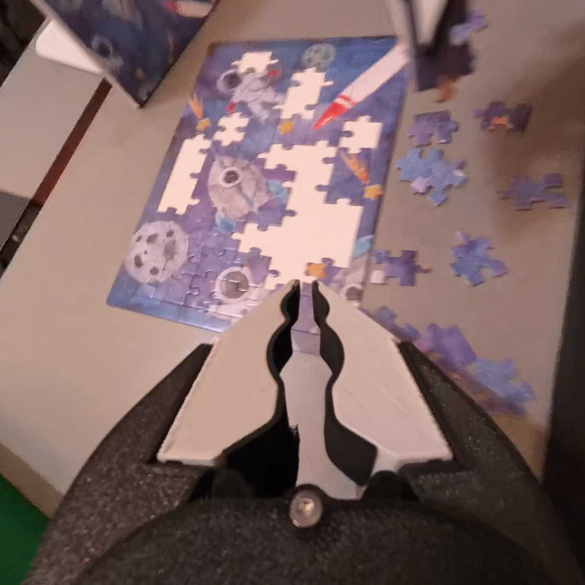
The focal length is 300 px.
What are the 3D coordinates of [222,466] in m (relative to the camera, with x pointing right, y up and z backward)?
(-0.014, -0.036, -0.061)

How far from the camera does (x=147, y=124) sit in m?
0.336

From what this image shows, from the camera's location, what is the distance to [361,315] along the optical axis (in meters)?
0.107

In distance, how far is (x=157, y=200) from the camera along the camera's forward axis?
0.298 meters

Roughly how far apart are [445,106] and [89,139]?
0.357 metres

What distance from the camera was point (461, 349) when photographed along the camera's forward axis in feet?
0.621

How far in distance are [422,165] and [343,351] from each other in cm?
20.7

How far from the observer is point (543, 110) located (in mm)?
229

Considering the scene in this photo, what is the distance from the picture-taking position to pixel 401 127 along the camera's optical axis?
0.256 meters

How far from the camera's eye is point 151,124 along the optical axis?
1.099 feet

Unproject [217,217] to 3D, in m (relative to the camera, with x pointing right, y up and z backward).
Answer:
(-0.065, 0.064, -0.275)

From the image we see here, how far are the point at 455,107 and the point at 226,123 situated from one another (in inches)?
8.10

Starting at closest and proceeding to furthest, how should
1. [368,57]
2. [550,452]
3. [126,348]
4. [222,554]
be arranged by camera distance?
[222,554] → [550,452] → [126,348] → [368,57]

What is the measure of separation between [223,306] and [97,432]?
13.7 centimetres

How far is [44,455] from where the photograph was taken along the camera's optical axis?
24.2 centimetres

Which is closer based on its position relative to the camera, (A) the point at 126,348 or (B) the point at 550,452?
(B) the point at 550,452

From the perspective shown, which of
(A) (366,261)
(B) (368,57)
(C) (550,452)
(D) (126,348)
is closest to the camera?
(C) (550,452)

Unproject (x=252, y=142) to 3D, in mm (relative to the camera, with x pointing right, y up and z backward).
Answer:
(-35, 136, -292)

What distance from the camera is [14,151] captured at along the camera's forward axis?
378 millimetres

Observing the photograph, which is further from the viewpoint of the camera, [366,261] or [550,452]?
[366,261]

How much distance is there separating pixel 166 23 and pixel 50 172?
196 mm

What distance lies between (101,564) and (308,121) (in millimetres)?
309

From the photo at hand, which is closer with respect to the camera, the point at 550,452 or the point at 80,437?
the point at 550,452
